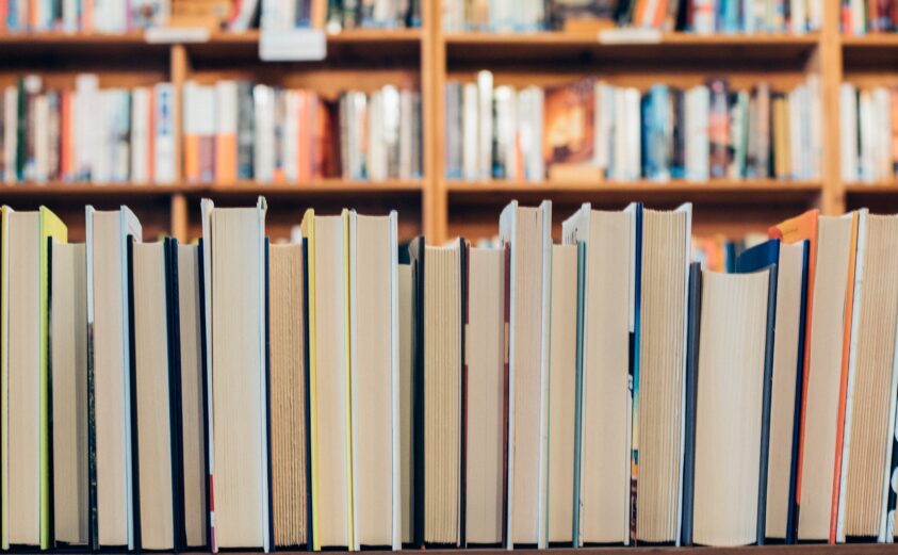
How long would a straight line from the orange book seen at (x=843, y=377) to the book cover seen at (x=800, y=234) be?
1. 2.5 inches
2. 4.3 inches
2

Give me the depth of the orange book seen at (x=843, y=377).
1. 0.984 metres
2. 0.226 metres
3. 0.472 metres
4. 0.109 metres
1

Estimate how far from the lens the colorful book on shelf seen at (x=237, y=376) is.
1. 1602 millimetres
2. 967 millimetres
2

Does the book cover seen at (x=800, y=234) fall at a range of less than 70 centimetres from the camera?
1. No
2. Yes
1

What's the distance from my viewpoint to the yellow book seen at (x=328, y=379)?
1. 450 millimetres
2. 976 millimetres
2

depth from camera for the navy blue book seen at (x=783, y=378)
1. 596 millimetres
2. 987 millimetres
2

